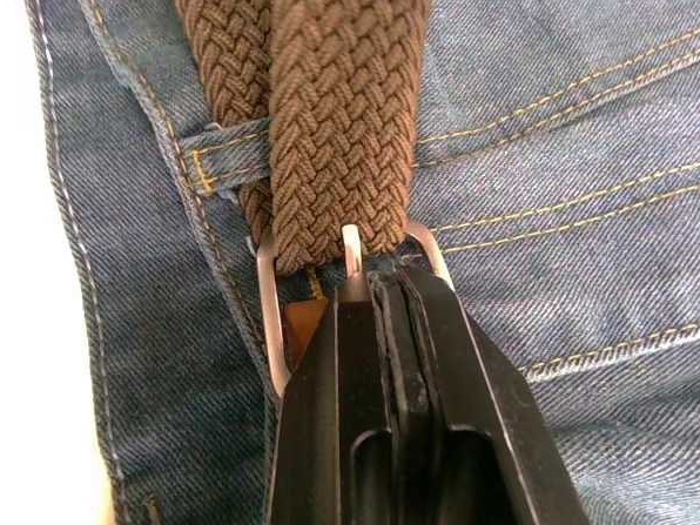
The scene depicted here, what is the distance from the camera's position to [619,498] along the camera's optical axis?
9.9 cm

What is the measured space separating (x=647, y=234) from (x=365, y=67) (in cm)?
8.3

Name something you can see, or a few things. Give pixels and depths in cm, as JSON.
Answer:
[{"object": "braided belt", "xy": [343, 121], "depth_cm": 8.8}, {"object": "silver buckle", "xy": [273, 334], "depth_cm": 9.2}]

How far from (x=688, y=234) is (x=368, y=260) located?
0.081 meters

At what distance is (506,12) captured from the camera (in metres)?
0.137

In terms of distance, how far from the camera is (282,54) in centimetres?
8.4

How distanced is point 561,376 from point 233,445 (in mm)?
75

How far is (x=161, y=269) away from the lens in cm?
10.8

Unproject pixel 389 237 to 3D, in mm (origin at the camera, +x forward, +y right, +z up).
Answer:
(102, 9, 5)

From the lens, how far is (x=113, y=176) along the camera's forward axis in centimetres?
11.4

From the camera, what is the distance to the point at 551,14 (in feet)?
0.451

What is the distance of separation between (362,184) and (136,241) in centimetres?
5.7

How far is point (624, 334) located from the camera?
108mm

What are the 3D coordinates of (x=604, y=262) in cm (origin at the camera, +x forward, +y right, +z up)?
(11.3, 6.3, 0.0)

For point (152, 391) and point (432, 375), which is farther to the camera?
point (152, 391)

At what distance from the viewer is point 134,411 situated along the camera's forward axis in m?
0.100

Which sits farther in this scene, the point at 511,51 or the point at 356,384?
the point at 511,51

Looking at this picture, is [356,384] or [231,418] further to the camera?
[231,418]
